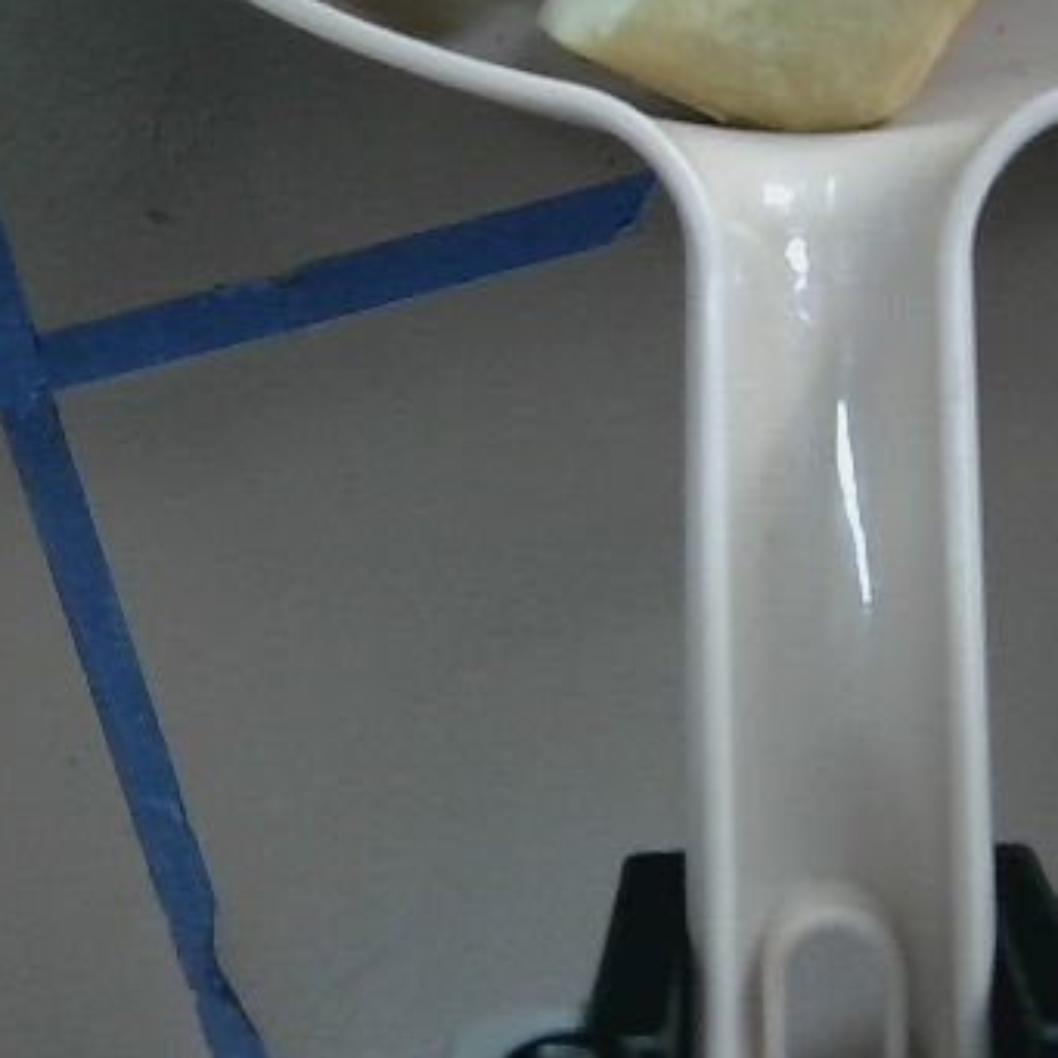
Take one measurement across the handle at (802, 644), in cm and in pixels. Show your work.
Real size ≈ 2.8 cm
Edge pixels: (694, 646), (983, 643)
Apparent size = √((983 − 694)² + (646 − 643)²) = 289 px
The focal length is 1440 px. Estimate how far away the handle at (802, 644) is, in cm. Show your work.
Depth = focal length × real size / apparent size = 1440 × 2.8 / 289 = 14.0 cm
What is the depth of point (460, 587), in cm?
24.8
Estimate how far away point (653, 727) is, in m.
0.249
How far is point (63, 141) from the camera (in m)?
0.240
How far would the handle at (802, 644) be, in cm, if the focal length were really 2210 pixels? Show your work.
Depth = focal length × real size / apparent size = 2210 × 2.8 / 289 = 21.4 cm
